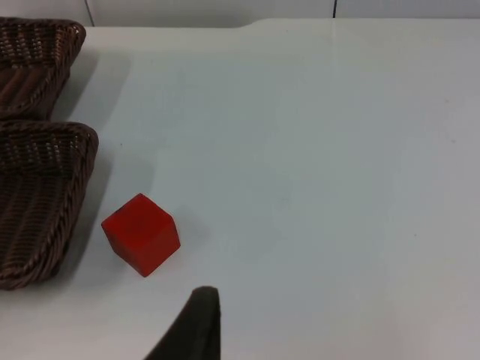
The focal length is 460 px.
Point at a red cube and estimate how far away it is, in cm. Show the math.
Location: (140, 232)
Opposite edges: (120, 208), (165, 259)
Size in the image = √((165 - 120)² + (259 - 208)²) = 68 px
Actual size ≈ 6.6 cm
Distance = focal length · actual size / size in the image = 460 · 6.6 / 68 = 44.6 cm
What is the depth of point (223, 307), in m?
0.415
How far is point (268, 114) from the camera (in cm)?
58.4
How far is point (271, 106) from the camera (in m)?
0.595
